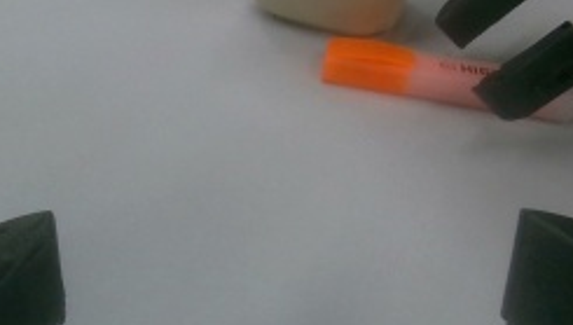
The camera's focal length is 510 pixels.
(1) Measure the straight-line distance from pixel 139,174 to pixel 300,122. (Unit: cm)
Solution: 7.5 cm
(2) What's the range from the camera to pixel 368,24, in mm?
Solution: 272 mm
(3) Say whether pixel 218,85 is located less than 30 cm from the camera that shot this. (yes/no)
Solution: yes
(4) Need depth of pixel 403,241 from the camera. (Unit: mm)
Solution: 184 mm
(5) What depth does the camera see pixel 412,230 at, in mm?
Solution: 188 mm
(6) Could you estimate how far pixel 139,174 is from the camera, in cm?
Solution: 18.9 cm
